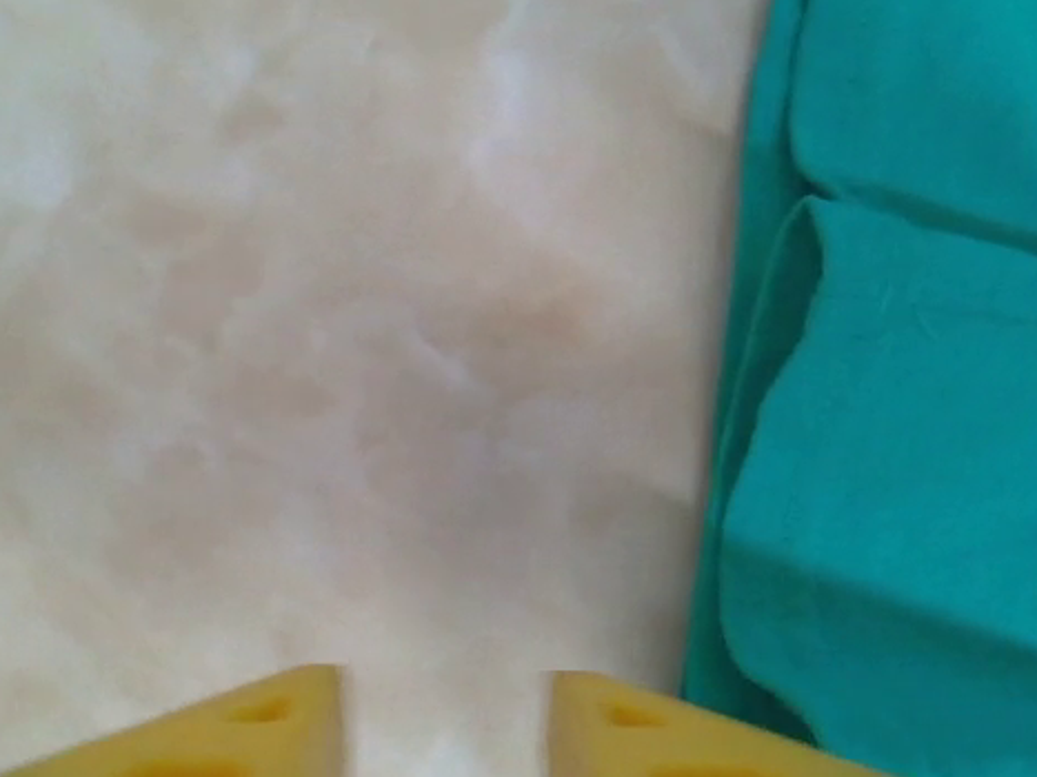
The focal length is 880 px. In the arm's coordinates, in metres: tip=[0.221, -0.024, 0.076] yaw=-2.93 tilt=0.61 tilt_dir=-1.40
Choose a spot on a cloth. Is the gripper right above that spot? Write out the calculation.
Cloth: at (931, 576)
Where the gripper would land: (435, 636)
Gap right in the image ≈ 0.086 m
Gap up in the image ≈ 0.012 m
Image right, in the arm's axes = (cos(yaw), sin(yaw)) = (cos(-2.93), sin(-2.93)) = (-0.978, -0.210)
Image up, in the arm's axes = (-sin(yaw), cos(yaw)) = (0.210, -0.978)
Move = gap right × image right + gap up × image up = 0.086 × (-0.978, -0.210) + 0.012 × (0.210, -0.978) = (-0.082, -0.030) m
Goal = tip + move = (0.221, -0.024) + (-0.082, -0.030) = (0.139, -0.054) m
Distance to move = √((-0.082)² + (-0.030)²) = 0.087 m
Lined up (within 0.02 m)? 0.087 ≥ 0.02, so no
